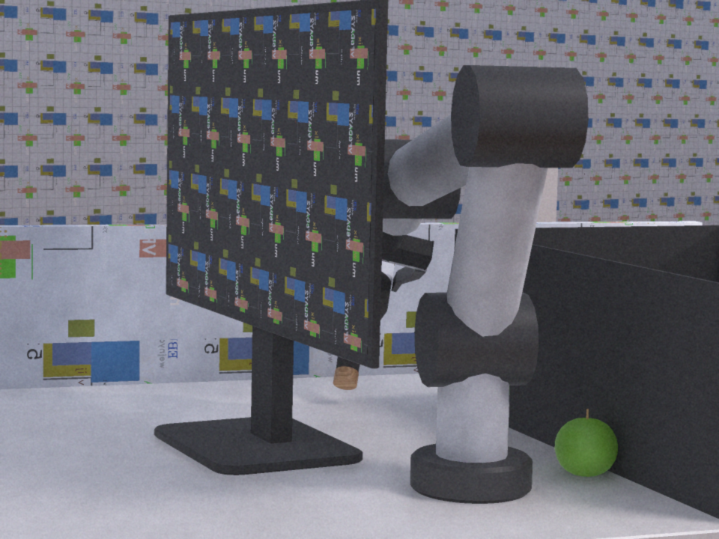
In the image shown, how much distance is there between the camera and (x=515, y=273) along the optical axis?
4.952 ft

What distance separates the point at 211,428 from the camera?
5.922ft

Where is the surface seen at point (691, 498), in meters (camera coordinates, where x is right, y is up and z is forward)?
(0.319, -0.220, 1.550)

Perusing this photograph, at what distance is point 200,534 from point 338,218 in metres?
0.334

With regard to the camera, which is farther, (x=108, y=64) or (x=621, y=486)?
(x=108, y=64)

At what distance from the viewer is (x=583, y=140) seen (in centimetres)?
142.4

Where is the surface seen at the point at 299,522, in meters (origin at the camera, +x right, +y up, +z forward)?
(-0.054, -0.230, 1.465)

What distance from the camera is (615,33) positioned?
5934 millimetres

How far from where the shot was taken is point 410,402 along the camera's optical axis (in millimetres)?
2032

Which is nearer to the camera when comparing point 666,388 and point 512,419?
point 666,388

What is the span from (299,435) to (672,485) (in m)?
0.424

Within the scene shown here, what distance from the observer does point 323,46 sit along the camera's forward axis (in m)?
1.569

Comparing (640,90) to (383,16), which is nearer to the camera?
(383,16)

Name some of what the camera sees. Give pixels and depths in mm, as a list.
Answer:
- monitor (278,206): 1675 mm

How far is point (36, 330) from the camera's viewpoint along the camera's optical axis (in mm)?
2060

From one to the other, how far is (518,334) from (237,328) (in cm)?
67.7

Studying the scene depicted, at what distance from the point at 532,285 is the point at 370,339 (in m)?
0.384

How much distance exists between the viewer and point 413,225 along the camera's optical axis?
189.4cm
